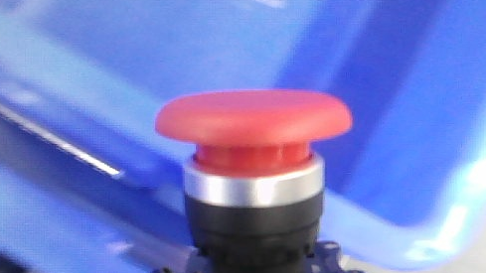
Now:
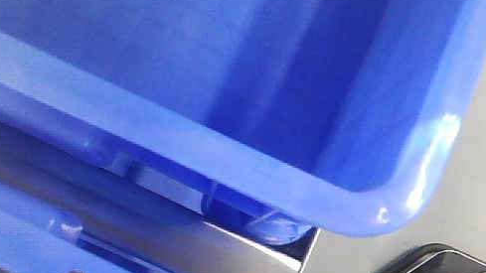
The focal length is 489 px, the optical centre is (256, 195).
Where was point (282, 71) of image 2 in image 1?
hidden
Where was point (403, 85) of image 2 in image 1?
[438, 129]
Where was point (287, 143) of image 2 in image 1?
hidden
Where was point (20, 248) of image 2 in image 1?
[80, 261]
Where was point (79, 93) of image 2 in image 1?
[143, 120]
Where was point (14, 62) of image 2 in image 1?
[86, 87]
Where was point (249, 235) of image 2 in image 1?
hidden
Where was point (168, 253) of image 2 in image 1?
out of view
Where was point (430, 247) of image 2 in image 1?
out of view
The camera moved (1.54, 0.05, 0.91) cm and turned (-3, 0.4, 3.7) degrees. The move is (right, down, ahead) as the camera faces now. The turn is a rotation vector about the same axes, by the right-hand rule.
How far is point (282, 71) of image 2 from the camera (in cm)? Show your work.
Same point in image 1: hidden, so can't triangulate
Estimated depth ≈ 34.2 cm
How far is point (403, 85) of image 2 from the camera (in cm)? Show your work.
Same point in image 1: (438, 129)
Lens distortion: small
Without the rotation = (438, 129) rotated by (3, -0.4, -3.7) degrees = (430, 91)
Parallax in x = 430 - 403 = 27 px
Pixels from centre = 430 - 256 = 174 px
Depth = (focal length × move right - pixels from centre × move ahead) / parallax = (489 × 1.54 - 174 × 0.91) / 27 = (753.06 - 158.34) / 27 = 594.72 / 27 = 22.0 cm
